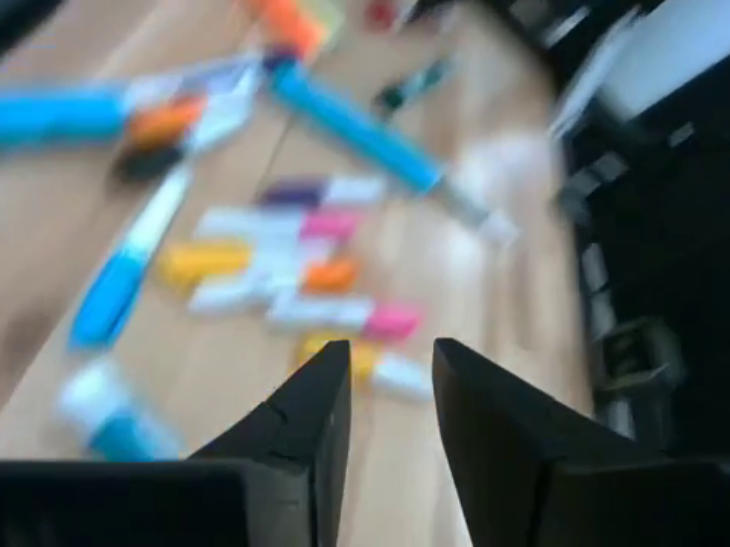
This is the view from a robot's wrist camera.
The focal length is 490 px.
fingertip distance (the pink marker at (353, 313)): 0.128 m
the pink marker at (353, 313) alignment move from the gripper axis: left 0.010 m, down 0.042 m
